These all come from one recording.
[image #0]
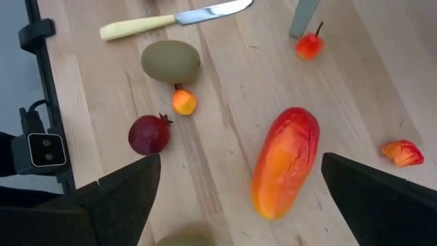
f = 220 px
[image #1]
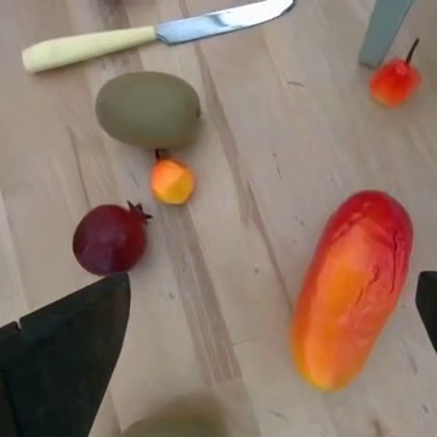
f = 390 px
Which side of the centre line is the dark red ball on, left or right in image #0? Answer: Left.
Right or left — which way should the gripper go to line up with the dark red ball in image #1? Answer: Left.
